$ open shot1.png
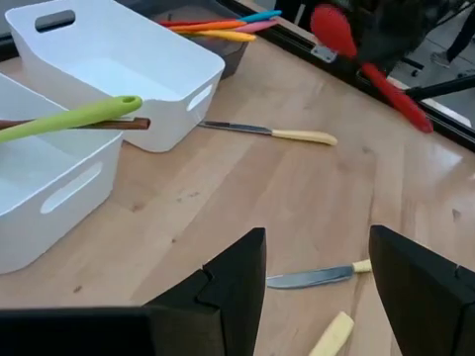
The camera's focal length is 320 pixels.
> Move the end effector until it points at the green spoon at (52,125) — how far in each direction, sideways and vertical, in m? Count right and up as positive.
[-0.197, 0.011]
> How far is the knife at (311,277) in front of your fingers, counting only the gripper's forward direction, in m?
0.175
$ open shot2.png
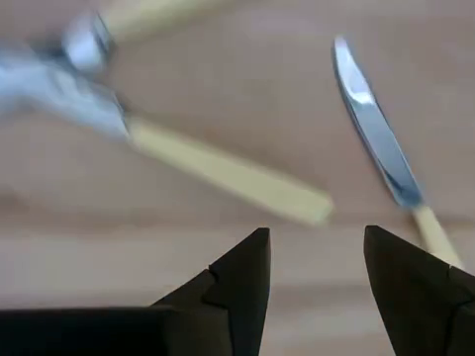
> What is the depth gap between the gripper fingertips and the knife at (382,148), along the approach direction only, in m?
0.076
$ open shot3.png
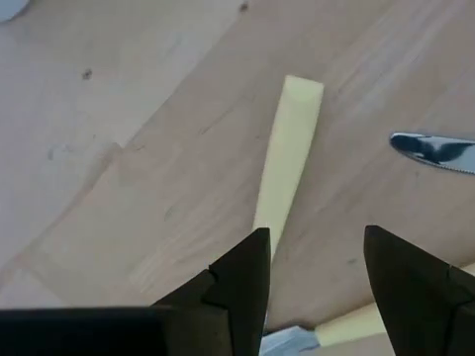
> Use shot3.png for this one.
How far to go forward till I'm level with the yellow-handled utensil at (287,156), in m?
0.044
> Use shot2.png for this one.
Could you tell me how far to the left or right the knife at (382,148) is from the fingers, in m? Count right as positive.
0.043
